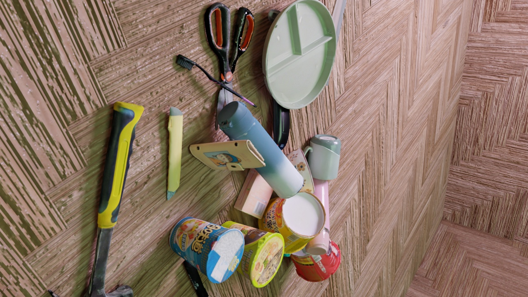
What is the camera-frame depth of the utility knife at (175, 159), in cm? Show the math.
Edge pixels: (173, 106), (172, 196)
Physical size across the view ~ 15.0 cm
Size in pixels = sqrt((173 - 172)**2 + (196 - 106)**2) = 90 px
Focal length ~ 380 px
Distance = focal length * physical size / size in pixels = 380 * 15.0 / 90 = 63.3 cm
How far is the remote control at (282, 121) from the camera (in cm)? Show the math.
Edge pixels: (281, 106), (281, 150)
Physical size across the view ~ 9.7 cm
Size in pixels = 150 - 106 = 44 px
Distance = focal length * physical size / size in pixels = 380 * 9.7 / 44 = 83.8 cm
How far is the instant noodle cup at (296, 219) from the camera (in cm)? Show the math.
Edge pixels: (267, 231), (309, 192)
Physical size across the view ~ 13.0 cm
Size in pixels = sqrt((309 - 267)**2 + (231 - 192)**2) = 57 px
Distance = focal length * physical size / size in pixels = 380 * 13.0 / 57 = 86.7 cm
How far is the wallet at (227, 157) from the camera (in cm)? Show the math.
Edge pixels: (193, 156), (258, 152)
Physical size across the view ~ 11.6 cm
Size in pixels = sqrt((258 - 193)**2 + (156 - 152)**2) = 65 px
Distance = focal length * physical size / size in pixels = 380 * 11.6 / 65 = 67.8 cm
